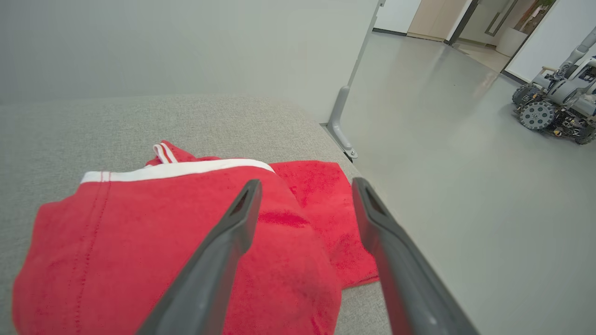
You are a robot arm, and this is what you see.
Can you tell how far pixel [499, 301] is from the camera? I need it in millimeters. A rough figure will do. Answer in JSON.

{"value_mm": 730}

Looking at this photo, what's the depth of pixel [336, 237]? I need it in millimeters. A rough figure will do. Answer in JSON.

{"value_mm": 211}

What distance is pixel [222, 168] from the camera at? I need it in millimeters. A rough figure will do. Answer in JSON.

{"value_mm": 194}

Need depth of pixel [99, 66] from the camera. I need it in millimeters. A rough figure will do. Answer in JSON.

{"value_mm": 502}

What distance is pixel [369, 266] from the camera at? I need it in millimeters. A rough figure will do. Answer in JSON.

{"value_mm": 205}

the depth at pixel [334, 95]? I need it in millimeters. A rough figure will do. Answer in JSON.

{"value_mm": 848}

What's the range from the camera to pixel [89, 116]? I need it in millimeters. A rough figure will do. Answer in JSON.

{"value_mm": 278}

